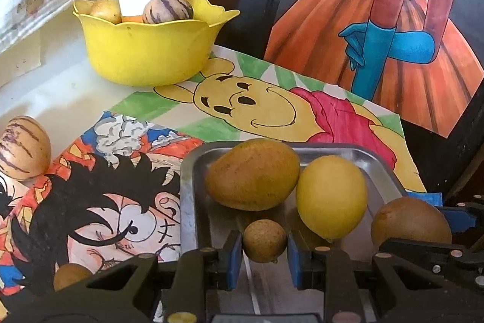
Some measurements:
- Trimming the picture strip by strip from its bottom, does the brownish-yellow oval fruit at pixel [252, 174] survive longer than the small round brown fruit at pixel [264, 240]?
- yes
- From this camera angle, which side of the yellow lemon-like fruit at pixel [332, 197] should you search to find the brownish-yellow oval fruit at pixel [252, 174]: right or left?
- left
